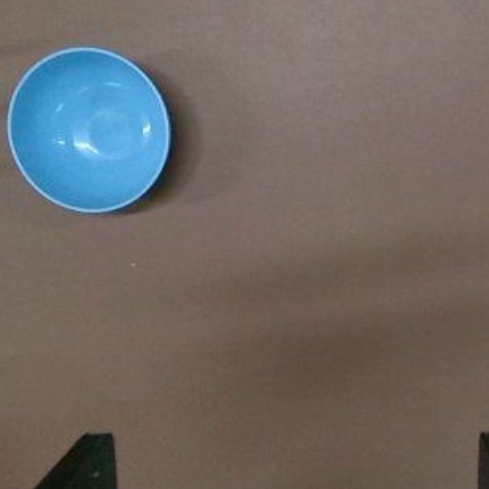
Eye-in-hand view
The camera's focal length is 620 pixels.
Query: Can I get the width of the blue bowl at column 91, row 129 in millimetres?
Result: 140 mm
